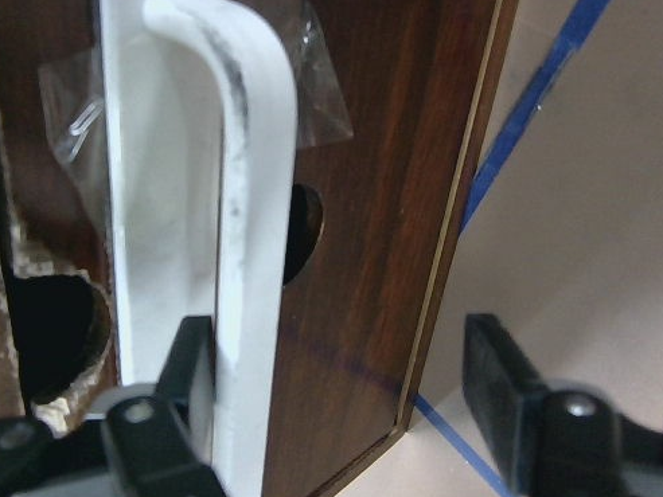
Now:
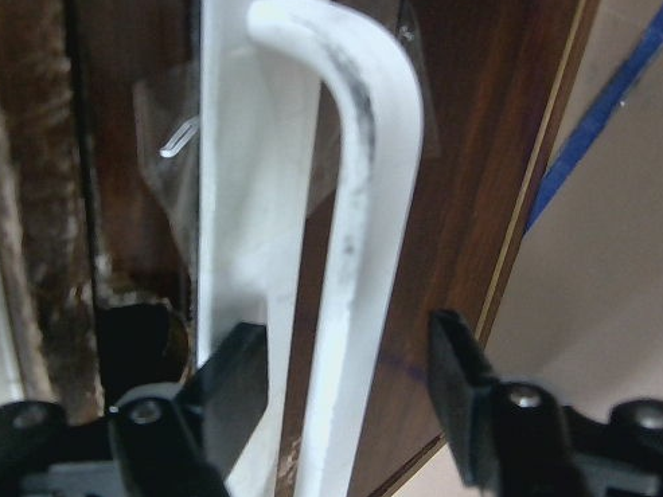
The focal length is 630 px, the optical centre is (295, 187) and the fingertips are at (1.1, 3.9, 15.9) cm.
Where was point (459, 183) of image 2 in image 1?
[381, 181]
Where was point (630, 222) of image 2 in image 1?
[551, 219]
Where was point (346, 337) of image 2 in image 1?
[241, 297]
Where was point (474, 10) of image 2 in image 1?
[379, 15]
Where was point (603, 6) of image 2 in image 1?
[518, 17]
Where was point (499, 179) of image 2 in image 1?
[426, 179]
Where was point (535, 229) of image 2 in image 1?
[469, 228]
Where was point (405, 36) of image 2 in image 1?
[308, 34]
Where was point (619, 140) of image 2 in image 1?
[538, 141]
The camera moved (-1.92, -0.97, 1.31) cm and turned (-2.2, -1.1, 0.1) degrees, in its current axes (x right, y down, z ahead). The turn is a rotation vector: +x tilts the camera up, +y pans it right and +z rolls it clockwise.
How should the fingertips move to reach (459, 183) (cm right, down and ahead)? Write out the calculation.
Same point in image 1: (381, 181)
Lens distortion: small
With the camera's turn undone = (381, 181) rotated by (2.2, 1.1, -0.1) degrees = (393, 157)
Parallax in x = 393 - 459 = -66 px
Pixels from centre = 393 - 295 = 98 px
Depth = (focal length · move right - pixels from centre · move ahead) / parallax = (630 · (-1.92) - 98 · 1.31) / (-66) = (-1209.6 - 128.38) / (-66) = -1337.98 / (-66) = 20.3 cm
Right of the camera = (x - centre x) · depth / focal length = (459 - 295) · 20.3 / 630 = 5.3 cm
Down from the camera = (y - centre y) · depth / focal length = (183 - 187) · 20.3 / 630 = -0.1 cm
Offset = (right, down, depth) - fingertips = (5.3, -0.1, 20.3) - (1.1, 3.9, 15.9) = (4.2, -4.0, 4.4) cm
If I closed now, would that point be between the fingertips? no
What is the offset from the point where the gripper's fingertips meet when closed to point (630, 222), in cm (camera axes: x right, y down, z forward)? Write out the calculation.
Same point in image 1: (551, 219)
Lens distortion: small
With the camera's turn undone = (551, 219) rotated by (2.2, 1.1, -0.1) degrees = (565, 194)
Parallax in x = 565 - 630 = -65 px
Pixels from centre = 565 - 295 = 270 px
Depth = (focal length · move right - pixels from centre · move ahead) / parallax = (630 · (-1.92) - 270 · 1.31) / (-65) = (-1209.6 - 353.7) / (-65) = -1563.3 / (-65) = 24.1 cm
Right of the camera = (x - centre x) · depth / focal length = (630 - 295) · 24.1 / 630 = 12.8 cm
Down from the camera = (y - centre y) · depth / focal length = (222 - 187) · 24.1 / 630 = 1.3 cm
Offset = (right, down, depth) - fingertips = (12.8, 1.3, 24.1) - (1.1, 3.9, 15.9) = (11.7, -2.6, 8.2) cm
If I closed now, would that point be between the fingertips? no
